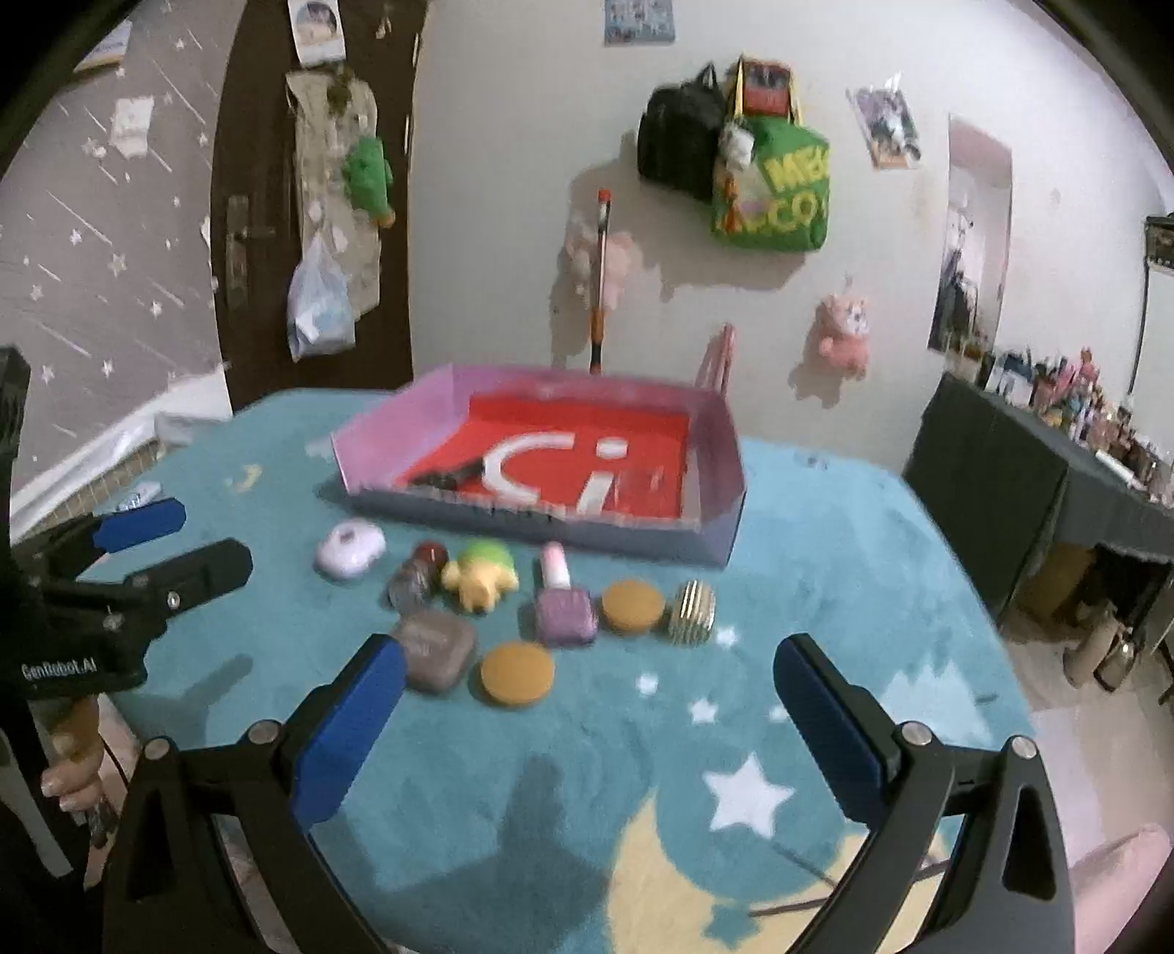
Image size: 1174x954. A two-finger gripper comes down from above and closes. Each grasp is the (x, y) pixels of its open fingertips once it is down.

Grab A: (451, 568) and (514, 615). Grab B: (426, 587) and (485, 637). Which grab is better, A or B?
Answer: A

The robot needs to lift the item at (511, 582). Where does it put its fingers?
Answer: [[453, 615], [522, 567]]

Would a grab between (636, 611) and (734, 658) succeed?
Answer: No

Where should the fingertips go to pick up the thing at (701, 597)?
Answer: [[654, 611], [727, 627]]

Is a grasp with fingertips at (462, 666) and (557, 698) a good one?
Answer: No

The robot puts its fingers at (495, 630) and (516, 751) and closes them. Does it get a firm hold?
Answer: Yes

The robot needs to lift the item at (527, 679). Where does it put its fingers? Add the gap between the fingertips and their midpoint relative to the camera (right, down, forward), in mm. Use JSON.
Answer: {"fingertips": [[501, 635], [535, 740]], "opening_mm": 71, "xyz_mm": [-38, 91, 221]}

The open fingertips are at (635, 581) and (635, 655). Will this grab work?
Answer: Yes

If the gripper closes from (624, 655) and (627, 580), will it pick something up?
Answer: Yes

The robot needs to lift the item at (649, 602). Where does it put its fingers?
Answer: [[624, 577], [649, 659]]

